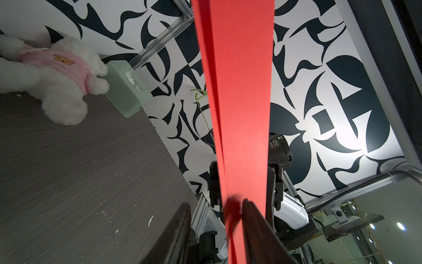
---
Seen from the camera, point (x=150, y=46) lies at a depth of 733mm.
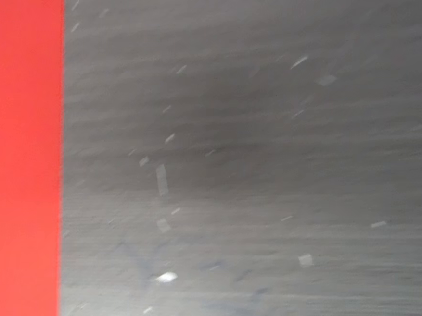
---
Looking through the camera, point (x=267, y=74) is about 202mm away.
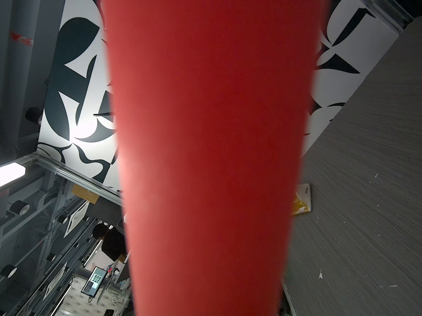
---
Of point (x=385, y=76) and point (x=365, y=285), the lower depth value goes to point (x=365, y=285).
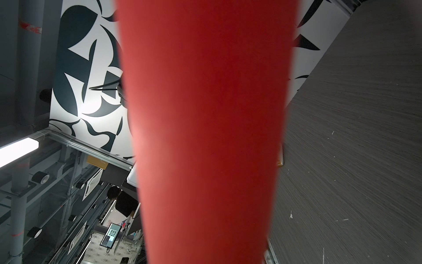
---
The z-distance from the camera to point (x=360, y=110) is 369mm.
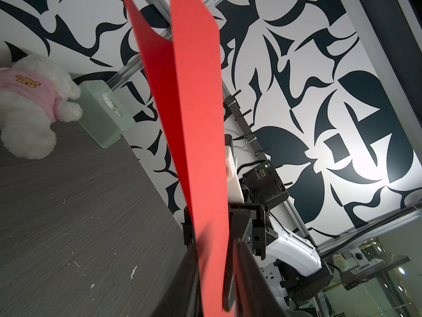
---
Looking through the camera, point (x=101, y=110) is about 578mm away.
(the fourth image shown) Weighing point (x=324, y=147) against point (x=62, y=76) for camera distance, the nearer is point (x=324, y=147).
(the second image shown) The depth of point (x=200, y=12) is 204mm.
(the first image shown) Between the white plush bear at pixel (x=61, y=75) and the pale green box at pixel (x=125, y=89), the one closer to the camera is the white plush bear.
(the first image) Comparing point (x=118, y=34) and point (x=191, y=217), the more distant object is point (x=191, y=217).
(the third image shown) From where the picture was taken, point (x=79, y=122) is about 658mm away.
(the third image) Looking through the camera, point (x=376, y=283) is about 338mm away.
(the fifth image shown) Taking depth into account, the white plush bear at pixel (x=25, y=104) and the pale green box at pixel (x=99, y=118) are 208mm apart.
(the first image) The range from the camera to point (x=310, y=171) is 717mm.
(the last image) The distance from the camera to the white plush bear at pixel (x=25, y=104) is 380mm.
